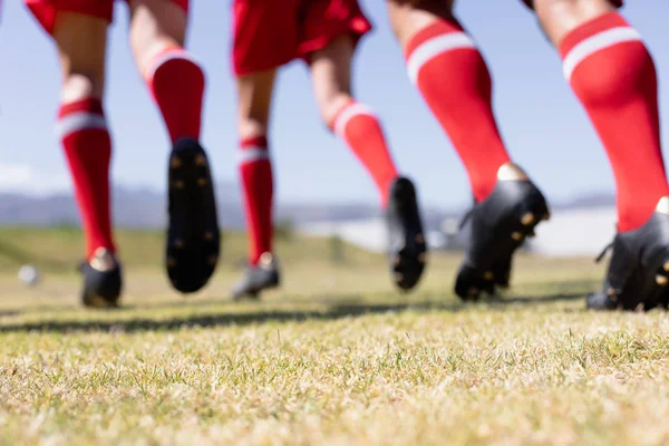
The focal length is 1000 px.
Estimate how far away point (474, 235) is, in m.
1.765
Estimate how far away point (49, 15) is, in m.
2.349
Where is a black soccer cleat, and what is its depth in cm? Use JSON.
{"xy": [191, 219], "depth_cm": 185.2}
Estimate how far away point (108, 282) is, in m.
2.323
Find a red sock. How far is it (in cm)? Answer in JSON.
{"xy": [458, 98], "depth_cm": 179.1}
